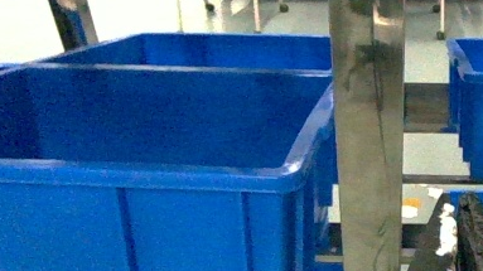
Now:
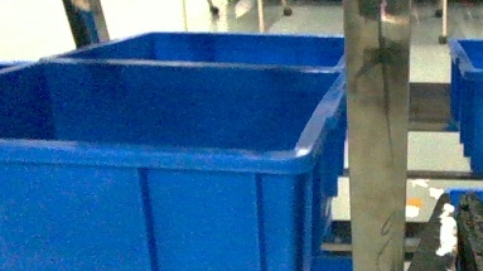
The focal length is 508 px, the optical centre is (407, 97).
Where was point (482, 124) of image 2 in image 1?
[482, 127]
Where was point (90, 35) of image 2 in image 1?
[77, 36]
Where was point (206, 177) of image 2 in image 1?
[189, 196]
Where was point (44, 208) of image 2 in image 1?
[18, 230]
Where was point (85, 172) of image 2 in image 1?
[60, 192]
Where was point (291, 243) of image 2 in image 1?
[282, 264]
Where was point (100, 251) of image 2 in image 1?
out of view
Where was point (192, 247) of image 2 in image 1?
[176, 269]
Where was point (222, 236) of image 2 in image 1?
[208, 257]
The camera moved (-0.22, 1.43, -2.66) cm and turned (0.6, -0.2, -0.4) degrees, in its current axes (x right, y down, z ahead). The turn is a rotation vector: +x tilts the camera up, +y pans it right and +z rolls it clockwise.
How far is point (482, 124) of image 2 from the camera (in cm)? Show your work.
Match in image 1: (482, 127)
Lens distortion: small
With the camera's turn undone = (482, 127) rotated by (-0.6, 0.2, 0.4) degrees = (484, 133)
Disparity in y = 133 - 124 = 9 px, too small to triangulate
Depth ≈ 82.4 cm
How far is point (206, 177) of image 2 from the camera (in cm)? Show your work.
Match in image 1: (189, 196)
Lens distortion: small
With the camera's turn undone = (189, 196) rotated by (-0.6, 0.2, 0.4) degrees = (190, 200)
Disparity in y = 200 - 177 = 23 px
Pixels from centre = 200 - 97 = 103 px
Depth = (focal length · move down - pixels from centre · move ahead) / disparity = (508 · 1.43 - 103 · (-2.66)) / 23 = (726.44 - (-273.98)) / 23 = 1000.42 / 23 = 43.5 cm
